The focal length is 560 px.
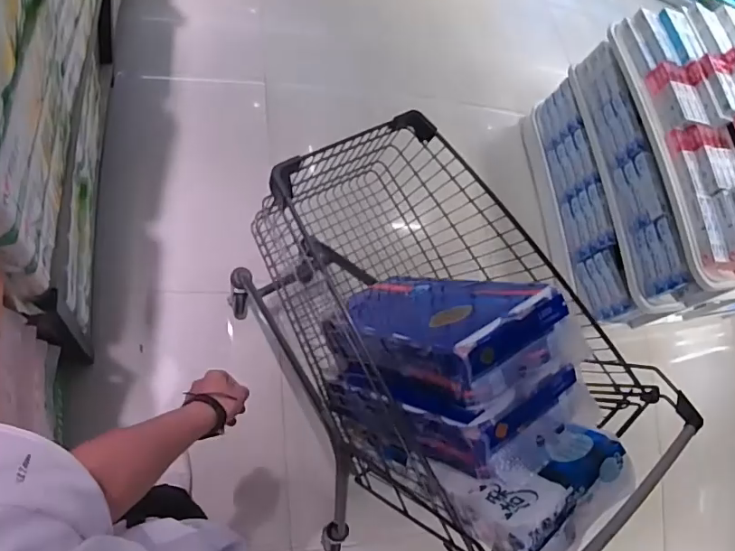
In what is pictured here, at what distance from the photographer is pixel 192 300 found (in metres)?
1.577

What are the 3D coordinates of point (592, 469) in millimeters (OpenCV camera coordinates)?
(308, 262, 674)

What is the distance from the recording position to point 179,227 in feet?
5.341

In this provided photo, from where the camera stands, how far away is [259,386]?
5.193ft

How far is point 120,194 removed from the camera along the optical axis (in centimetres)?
157.2

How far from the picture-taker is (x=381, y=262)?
1347 mm

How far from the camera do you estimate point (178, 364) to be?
1.510 meters

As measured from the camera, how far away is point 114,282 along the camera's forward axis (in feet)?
4.903

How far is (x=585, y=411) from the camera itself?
2.603 feet

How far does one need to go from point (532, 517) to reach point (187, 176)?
4.722 ft

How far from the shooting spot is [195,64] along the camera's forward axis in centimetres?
176.3

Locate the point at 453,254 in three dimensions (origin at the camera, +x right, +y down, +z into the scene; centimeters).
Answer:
(18.9, -4.5, 121.4)

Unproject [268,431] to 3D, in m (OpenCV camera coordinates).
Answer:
(-0.277, 0.457, 1.562)
